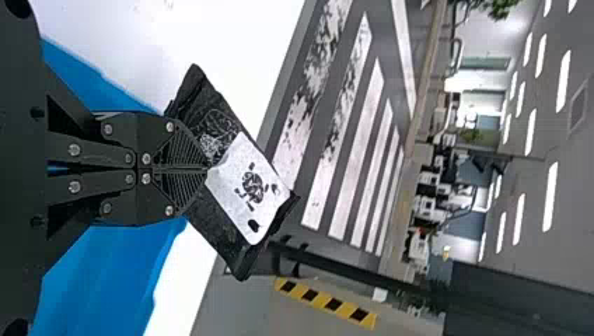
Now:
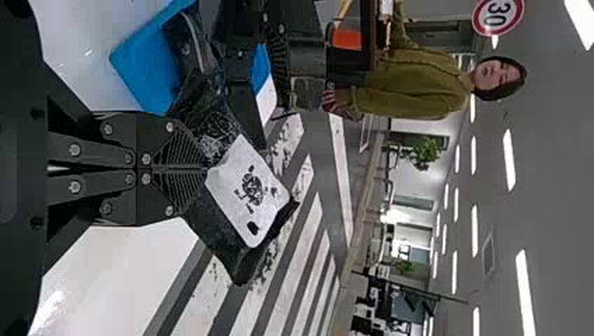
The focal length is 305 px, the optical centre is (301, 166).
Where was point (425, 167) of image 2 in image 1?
[503, 15]
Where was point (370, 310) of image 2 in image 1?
[435, 176]
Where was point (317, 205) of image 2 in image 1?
[378, 72]
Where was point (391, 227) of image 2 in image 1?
[457, 95]
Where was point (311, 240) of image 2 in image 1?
[374, 112]
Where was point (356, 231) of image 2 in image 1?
[419, 102]
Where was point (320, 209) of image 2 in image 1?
[381, 77]
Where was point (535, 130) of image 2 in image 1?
out of view
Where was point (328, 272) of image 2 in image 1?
[392, 143]
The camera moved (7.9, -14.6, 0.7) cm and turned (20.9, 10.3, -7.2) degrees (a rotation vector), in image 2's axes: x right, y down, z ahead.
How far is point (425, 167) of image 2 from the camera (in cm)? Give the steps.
In image 1: (503, 15)
Lens distortion: small
With the camera's turn undone = (503, 15) rotated by (-20.9, -10.3, 7.2) degrees = (427, 162)
Shift in y = 162 - 167 = -5 px, too small to triangulate
Depth ≈ 823.2 cm
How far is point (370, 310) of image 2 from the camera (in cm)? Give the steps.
In image 1: (435, 176)
Lens distortion: small
With the camera's turn undone = (435, 176) rotated by (-20.9, -10.3, 7.2) degrees = (373, 304)
Shift in y = 304 - 310 = -6 px, too small to triangulate
Depth ≈ 854.7 cm
